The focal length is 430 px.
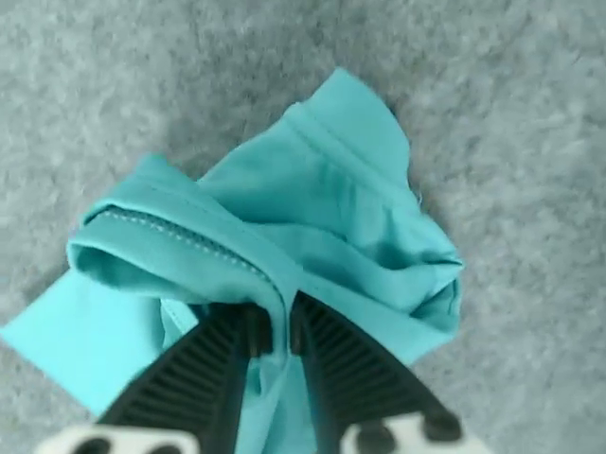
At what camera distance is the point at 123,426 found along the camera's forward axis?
79 mm

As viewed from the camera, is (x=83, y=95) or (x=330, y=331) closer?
(x=330, y=331)

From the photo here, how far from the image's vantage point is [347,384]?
9.2 cm

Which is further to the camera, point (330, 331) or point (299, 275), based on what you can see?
point (299, 275)

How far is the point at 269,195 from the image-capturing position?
146mm

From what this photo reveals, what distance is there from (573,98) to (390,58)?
6.7 cm

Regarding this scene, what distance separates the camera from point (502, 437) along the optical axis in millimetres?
180

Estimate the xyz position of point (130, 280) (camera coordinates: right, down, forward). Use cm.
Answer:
(-5.0, 1.5, 12.5)

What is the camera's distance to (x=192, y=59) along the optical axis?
0.161 meters

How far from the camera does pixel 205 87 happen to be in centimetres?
16.3

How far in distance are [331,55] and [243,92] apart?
0.116 feet

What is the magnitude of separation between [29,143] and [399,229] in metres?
0.146

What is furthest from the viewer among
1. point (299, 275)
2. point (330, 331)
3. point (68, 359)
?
point (68, 359)

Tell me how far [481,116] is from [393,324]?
0.271 feet

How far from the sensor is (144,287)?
12.4 cm

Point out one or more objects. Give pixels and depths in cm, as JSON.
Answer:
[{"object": "teal shirt", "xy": [318, 212], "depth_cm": 15.1}]

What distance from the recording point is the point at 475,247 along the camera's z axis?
6.57 inches

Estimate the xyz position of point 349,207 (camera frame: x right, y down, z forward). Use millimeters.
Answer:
(17, -7, 151)
